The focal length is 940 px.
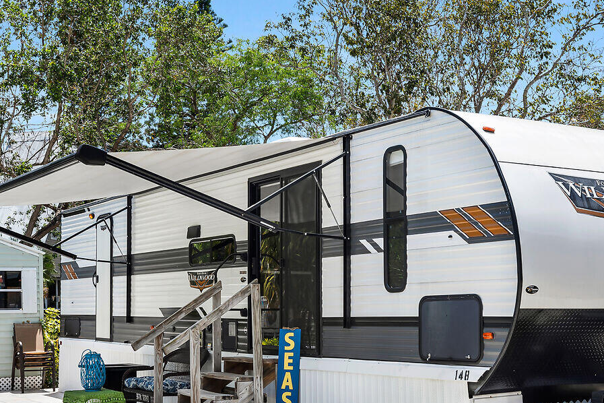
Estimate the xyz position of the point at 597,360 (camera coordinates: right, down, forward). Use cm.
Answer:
(220, 118, 688)

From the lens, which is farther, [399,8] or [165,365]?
[399,8]

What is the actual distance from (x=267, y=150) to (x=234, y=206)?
1210 millimetres

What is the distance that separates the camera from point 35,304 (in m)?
14.9

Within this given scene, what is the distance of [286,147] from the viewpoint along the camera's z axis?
28.1 feet

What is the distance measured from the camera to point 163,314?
11.1m

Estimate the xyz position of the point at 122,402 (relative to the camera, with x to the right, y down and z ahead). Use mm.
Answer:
(-1846, 2074, 9660)

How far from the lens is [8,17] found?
18974 millimetres

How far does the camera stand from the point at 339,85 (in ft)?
73.6

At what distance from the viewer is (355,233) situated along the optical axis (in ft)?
25.9

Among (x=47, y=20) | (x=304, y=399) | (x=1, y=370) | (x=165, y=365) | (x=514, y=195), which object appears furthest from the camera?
(x=47, y=20)

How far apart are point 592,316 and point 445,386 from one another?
3.82 ft

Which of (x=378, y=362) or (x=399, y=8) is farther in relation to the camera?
(x=399, y=8)

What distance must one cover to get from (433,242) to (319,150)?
5.81 feet

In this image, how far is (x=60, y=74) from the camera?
1879 centimetres

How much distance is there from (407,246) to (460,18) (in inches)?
569

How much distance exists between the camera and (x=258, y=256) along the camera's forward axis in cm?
939

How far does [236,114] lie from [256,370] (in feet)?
49.5

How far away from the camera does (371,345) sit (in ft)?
24.9

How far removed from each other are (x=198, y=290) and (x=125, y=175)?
5.68 feet

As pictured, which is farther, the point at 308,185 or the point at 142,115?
the point at 142,115

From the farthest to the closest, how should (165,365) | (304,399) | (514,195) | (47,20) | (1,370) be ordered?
(47,20)
(1,370)
(165,365)
(304,399)
(514,195)

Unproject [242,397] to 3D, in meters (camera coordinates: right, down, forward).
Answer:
(-0.54, 1.79, 8.50)
